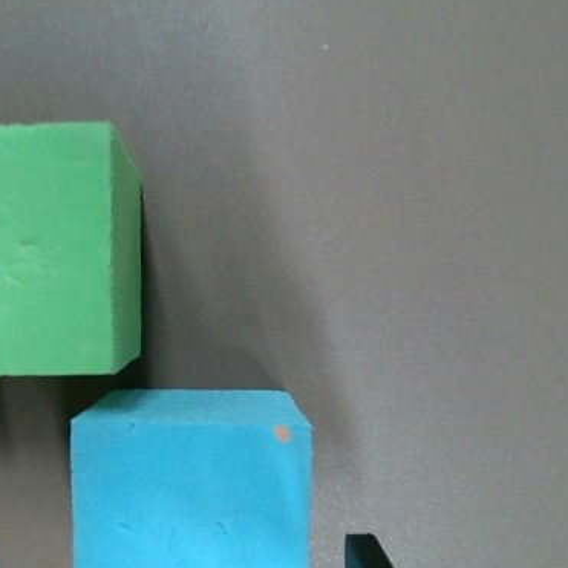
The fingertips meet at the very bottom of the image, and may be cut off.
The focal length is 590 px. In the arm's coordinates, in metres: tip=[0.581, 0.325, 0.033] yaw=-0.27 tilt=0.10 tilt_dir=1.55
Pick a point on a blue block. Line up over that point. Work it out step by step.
Blue block: pixel (192, 528)
Going straight down, the gripper lands at: (172, 544)
Offset right in the picture ≈ 0.006 m
Offset up in the picture ≈ 0.012 m
Picture right, in the arm's axes = (cos(yaw), sin(yaw)) = (cos(-0.27), sin(-0.27)) = (0.964, -0.267)
Picture up, in the arm's axes = (-sin(yaw), cos(yaw)) = (0.267, 0.964)
Move = offset right · picture right + offset up · picture up = 0.006 · (0.964, -0.267) + 0.012 · (0.267, 0.964) = (0.009, 0.010) m
Target = tip + move = (0.581, 0.325) + (0.009, 0.010) = (0.590, 0.335) m
Length of the move = √(0.009² + 0.010²) = 0.013 m
Lined up already (within 0.02 m)? 0.013 < 0.02, so yes
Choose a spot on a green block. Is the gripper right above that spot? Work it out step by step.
Green block: pixel (5, 248)
Going straight down, the gripper lands at: (172, 544)
Offset right in the picture ≈ -0.038 m
Offset up in the picture ≈ 0.080 m
Picture right, in the arm's axes = (cos(yaw), sin(yaw)) = (cos(-0.27), sin(-0.27)) = (0.964, -0.267)
Picture up, in the arm's axes = (-sin(yaw), cos(yaw)) = (0.267, 0.964)
Move = offset right · picture right + offset up · picture up = -0.038 · (0.964, -0.267) + 0.080 · (0.267, 0.964) = (-0.015, 0.087) m
Target = tip + move = (0.581, 0.325) + (-0.015, 0.087) = (0.566, 0.412) m
Length of the move = √((-0.015)² + 0.087²) = 0.088 m
Lined up (within 0.02 m)? 0.088 ≥ 0.02, so no
